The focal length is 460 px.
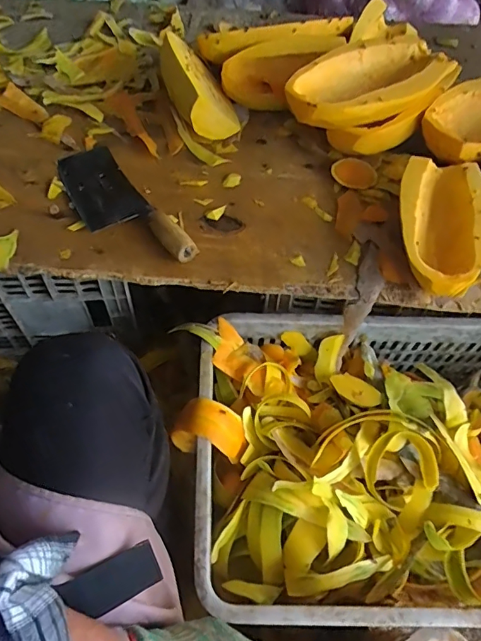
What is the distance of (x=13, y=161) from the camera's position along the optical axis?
626 millimetres

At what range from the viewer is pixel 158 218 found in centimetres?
55.2

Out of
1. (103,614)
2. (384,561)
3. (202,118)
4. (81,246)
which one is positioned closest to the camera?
(103,614)

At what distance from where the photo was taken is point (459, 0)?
1.04 m

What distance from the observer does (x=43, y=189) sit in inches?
23.64

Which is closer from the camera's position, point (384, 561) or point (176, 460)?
point (384, 561)

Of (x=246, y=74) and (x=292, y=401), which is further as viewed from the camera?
(x=246, y=74)

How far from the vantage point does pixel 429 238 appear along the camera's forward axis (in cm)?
55.5

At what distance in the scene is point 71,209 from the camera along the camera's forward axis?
0.58 m

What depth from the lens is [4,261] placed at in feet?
1.77

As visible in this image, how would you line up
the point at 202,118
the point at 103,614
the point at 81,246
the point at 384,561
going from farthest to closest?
the point at 202,118 → the point at 81,246 → the point at 384,561 → the point at 103,614

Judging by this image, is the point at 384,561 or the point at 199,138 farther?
the point at 199,138

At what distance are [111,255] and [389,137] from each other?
1.322 ft

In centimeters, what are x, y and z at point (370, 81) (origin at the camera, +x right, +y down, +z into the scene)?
(18.5, -34.1, 66.0)

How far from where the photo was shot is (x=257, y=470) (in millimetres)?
552

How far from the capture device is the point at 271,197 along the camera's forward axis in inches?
24.79

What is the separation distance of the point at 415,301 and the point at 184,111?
0.41m

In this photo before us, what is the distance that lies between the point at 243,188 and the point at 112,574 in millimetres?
483

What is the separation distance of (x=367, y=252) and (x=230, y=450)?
0.965 ft

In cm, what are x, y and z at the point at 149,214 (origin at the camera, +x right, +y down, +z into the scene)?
(-11.0, -12.8, 55.9)

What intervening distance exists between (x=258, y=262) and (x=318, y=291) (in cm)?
8.1

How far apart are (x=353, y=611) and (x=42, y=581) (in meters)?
0.30

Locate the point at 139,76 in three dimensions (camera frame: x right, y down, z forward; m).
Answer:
(-0.161, -0.391, 0.740)
